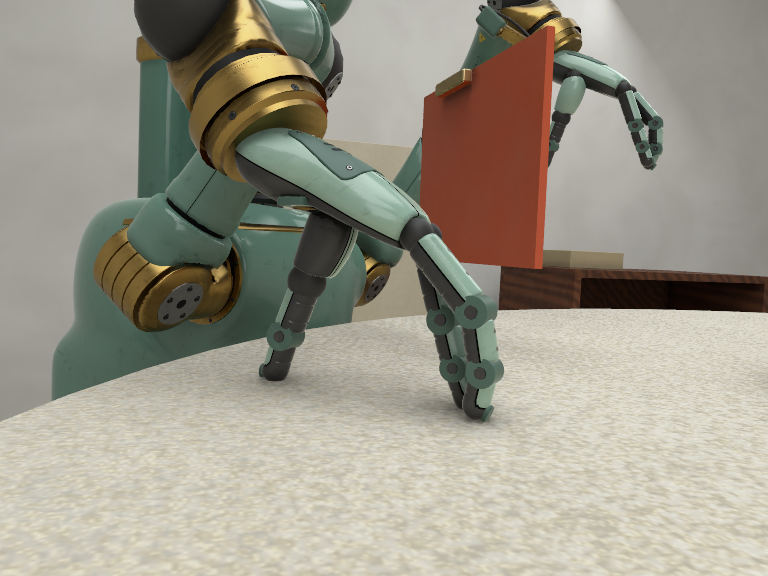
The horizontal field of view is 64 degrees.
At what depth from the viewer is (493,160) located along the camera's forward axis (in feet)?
1.317

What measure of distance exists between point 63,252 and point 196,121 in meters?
2.031

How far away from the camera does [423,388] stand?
0.304 meters

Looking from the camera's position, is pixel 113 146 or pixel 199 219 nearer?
pixel 199 219

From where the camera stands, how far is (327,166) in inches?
10.34

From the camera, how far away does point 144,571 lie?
0.126 metres

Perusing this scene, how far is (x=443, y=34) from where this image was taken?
240.4cm

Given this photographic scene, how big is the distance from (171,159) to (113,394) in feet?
1.768

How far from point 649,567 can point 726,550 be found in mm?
24

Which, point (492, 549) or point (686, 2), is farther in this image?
point (686, 2)

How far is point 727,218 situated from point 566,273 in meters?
1.424

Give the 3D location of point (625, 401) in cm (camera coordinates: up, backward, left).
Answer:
(-5.4, -29.6, -11.5)

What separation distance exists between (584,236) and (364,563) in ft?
8.844

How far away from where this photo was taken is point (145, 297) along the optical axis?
0.520 meters

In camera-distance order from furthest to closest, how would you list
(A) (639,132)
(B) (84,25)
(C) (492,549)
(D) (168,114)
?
1. (B) (84,25)
2. (D) (168,114)
3. (A) (639,132)
4. (C) (492,549)

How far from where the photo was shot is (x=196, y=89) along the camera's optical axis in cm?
28.1

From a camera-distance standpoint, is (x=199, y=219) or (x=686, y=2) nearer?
(x=199, y=219)

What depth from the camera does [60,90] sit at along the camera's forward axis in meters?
2.014

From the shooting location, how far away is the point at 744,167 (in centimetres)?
291.3

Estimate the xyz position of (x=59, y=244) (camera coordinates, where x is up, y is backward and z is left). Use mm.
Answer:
(143, -2046, 1070)

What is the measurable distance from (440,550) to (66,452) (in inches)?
4.85

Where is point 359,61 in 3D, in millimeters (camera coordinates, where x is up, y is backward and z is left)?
(843, -2310, 91)

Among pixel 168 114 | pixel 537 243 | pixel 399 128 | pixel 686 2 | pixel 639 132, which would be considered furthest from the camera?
pixel 686 2
